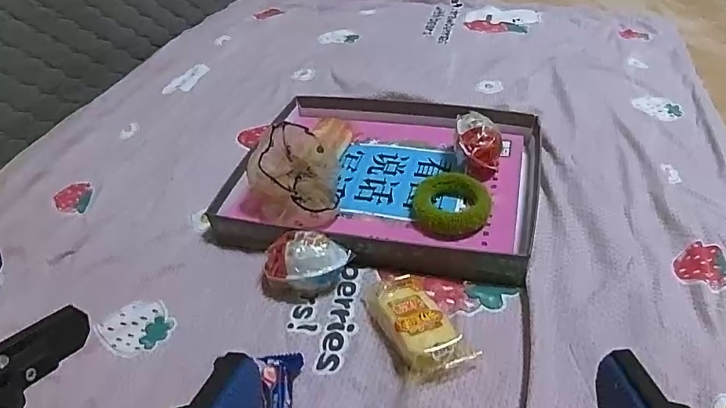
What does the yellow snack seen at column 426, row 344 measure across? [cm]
It's about 4.5 cm across.
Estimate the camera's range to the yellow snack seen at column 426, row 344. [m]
0.319 m, roughly.
